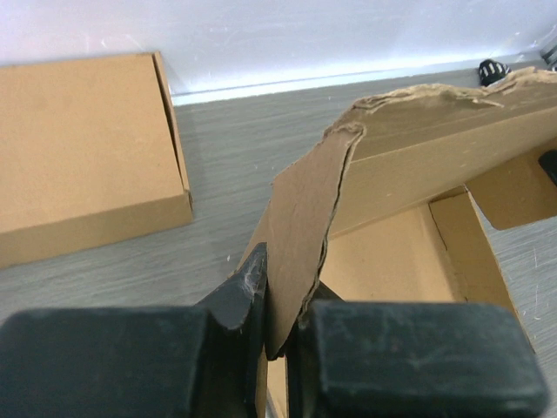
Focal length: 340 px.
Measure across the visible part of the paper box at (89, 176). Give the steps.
Real size ≈ 19.9 cm
Edges: (78, 60), (96, 244)
Size in pixels = √((96 − 78)² + (244 − 60)²) = 185 px
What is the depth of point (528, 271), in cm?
44.4
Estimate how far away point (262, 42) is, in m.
0.422
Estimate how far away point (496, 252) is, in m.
0.444
